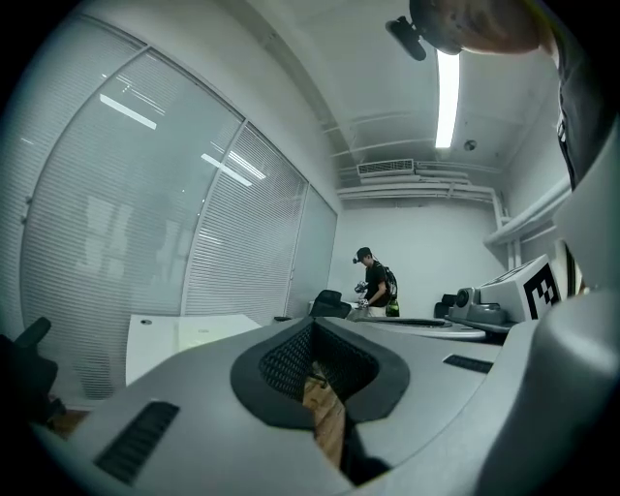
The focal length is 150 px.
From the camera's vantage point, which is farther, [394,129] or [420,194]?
[420,194]

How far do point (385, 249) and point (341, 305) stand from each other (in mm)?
1364

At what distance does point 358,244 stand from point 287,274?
1.47 meters

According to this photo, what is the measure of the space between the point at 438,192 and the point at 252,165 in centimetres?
265.1

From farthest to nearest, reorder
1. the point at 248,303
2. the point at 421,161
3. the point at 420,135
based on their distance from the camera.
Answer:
the point at 421,161 > the point at 420,135 > the point at 248,303

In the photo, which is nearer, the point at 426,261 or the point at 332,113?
the point at 332,113

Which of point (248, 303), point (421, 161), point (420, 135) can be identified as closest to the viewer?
point (248, 303)

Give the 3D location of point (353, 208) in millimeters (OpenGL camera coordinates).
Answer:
(830, 742, -2765)

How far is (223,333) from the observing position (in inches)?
27.43

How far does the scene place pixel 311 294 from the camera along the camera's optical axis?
2070mm

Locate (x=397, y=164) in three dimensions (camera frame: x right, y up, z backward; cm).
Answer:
(128.6, 122.2, -181.5)

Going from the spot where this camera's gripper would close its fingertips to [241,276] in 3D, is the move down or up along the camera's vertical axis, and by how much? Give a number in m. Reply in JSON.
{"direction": "down", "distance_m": 0.198}

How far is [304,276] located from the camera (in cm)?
189.9

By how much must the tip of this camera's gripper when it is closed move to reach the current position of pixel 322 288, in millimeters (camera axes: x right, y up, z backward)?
(177, -639, -2242)

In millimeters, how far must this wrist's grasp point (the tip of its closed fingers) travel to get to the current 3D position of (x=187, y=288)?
1051

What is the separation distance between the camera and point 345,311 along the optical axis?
4.852 feet

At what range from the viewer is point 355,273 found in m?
2.38

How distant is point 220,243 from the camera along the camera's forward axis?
0.97 metres

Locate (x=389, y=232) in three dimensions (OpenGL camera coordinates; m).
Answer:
(1.383, 0.235, -2.371)

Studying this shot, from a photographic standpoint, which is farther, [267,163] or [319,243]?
[319,243]

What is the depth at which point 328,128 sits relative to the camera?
2019 mm

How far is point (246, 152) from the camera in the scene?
3.475 feet

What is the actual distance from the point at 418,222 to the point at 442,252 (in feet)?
2.14

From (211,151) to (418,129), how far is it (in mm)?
2624

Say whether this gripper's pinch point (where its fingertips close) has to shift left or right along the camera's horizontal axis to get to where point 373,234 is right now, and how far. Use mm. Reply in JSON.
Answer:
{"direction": "right", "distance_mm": 1100}

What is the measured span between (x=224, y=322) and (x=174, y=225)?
0.71m

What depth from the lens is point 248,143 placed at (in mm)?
1061
